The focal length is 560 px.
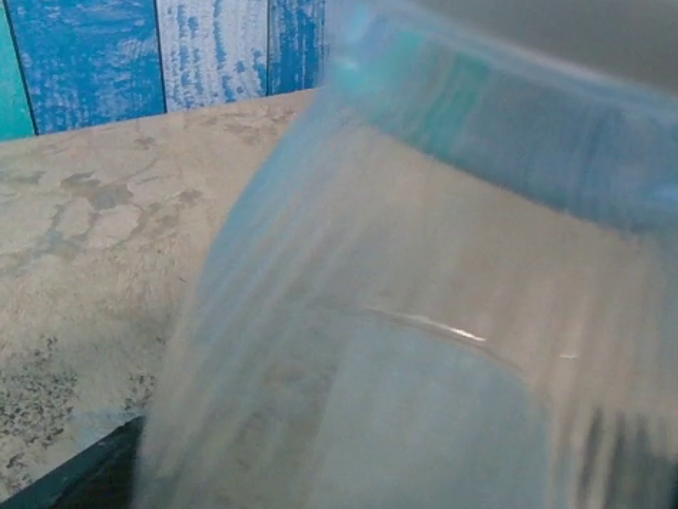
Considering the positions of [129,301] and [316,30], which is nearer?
[129,301]

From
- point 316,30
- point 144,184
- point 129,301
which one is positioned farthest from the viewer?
point 316,30

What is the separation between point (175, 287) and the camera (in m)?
0.288

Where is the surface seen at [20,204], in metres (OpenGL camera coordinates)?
(-0.182, 0.029, -0.332)

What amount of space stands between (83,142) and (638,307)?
1.225 ft

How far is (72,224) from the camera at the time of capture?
322mm

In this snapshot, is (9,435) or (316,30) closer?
(9,435)

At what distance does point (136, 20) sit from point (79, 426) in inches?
12.19

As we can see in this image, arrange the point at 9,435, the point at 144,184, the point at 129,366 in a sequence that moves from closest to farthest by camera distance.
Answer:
the point at 9,435 → the point at 129,366 → the point at 144,184

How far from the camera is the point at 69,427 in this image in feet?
0.722

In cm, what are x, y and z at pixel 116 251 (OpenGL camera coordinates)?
(-11.8, 0.2, -30.7)

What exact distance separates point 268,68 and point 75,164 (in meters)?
0.198

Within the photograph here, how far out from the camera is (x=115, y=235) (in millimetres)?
317

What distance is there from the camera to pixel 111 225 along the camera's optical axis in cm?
32.4

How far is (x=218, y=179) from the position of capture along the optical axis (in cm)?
37.5

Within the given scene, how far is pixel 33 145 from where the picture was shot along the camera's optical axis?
0.387 m

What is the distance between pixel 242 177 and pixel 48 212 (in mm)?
117

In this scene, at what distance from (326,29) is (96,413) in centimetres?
40.3

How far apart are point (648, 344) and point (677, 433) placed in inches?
2.29

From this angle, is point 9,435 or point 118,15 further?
point 118,15

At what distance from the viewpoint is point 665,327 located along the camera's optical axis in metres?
0.296

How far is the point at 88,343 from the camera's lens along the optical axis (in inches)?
10.00

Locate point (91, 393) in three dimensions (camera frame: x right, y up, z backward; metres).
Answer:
(-0.100, -0.056, -0.233)
